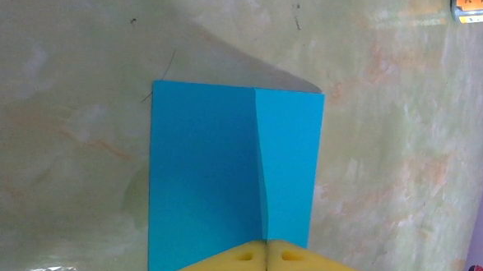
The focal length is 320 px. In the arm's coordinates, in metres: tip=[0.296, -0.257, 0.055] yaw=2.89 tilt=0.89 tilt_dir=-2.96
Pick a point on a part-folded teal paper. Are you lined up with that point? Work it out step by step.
Part-folded teal paper: pixel (234, 149)
Spot straight below the gripper: (197, 205)
Gap right in the image: about 0.017 m
Gap up in the image: about 0.019 m
Image right, in the arm's axes = (cos(yaw), sin(yaw)) = (cos(2.89), sin(2.89)) = (-0.969, 0.249)
Image up, in the arm's axes = (-sin(yaw), cos(yaw)) = (-0.249, -0.969)
Move = gap right * image right + gap up * image up = 0.017 * (-0.969, 0.249) + 0.019 * (-0.249, -0.969) = (-0.021, -0.014) m
Target = tip + move = (0.296, -0.257) + (-0.021, -0.014) = (0.275, -0.271) m
Distance to move = sqrt((-0.021)^2 + (-0.014)^2) = 0.025 m
Lined up (within 0.02 m)? 0.025 >= 0.02, so no
